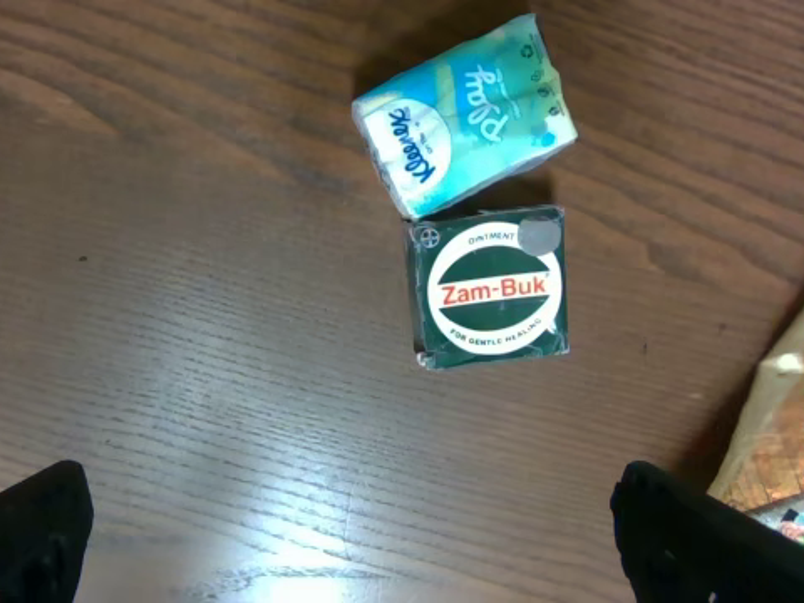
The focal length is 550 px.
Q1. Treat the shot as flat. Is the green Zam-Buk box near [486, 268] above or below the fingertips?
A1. above

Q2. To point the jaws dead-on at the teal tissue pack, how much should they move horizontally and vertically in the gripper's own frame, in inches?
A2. 1.7 inches right, then 1.7 inches up

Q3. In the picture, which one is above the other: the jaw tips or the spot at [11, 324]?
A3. the spot at [11, 324]

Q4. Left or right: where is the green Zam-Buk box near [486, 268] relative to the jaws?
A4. right

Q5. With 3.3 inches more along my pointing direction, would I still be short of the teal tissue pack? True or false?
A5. true

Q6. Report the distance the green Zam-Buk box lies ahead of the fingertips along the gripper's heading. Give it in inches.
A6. 5.3 inches

